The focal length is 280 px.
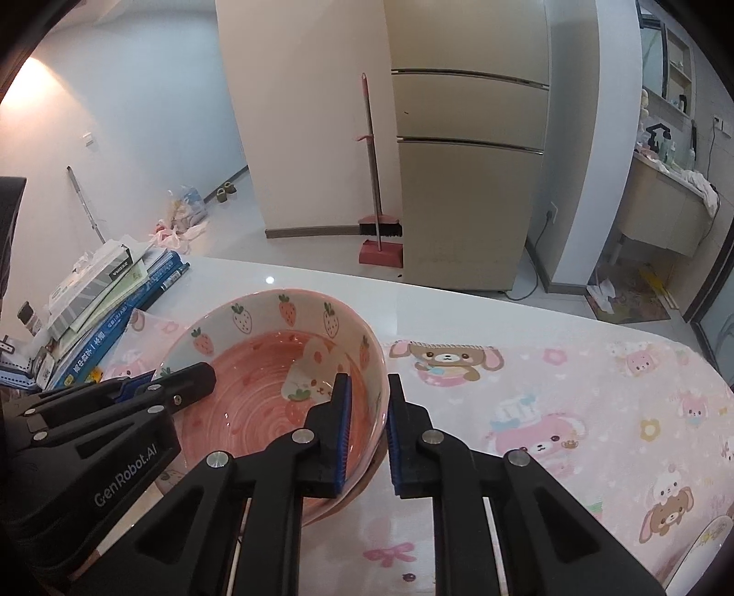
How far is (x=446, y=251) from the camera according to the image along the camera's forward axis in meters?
1.112

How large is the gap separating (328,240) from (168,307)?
56.93 inches

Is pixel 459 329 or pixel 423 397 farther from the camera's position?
pixel 459 329

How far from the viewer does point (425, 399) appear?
0.200m

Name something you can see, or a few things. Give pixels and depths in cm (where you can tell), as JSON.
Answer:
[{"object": "pink cartoon tablecloth", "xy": [574, 390], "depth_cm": 18.4}, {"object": "pink bowl", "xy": [257, 404], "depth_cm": 14.6}, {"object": "white flowered plate", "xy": [709, 537]}]

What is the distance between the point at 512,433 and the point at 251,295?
0.646 feet

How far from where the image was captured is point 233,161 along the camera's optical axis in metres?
2.814

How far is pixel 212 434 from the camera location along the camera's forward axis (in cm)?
12.5

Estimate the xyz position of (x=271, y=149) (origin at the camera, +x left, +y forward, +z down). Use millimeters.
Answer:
(538, 1338, -904)

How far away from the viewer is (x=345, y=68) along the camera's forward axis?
96.1cm

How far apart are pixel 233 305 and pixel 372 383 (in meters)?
0.086

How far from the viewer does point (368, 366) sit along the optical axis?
12.1 cm

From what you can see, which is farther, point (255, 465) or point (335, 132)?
point (335, 132)

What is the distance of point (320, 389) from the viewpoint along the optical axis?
154 mm

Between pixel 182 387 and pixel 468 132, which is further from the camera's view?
pixel 468 132

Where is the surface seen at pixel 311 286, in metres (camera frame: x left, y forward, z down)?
(0.060, 0.303, -0.025)

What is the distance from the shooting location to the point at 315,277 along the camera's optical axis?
0.313m

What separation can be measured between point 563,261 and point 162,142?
3154mm
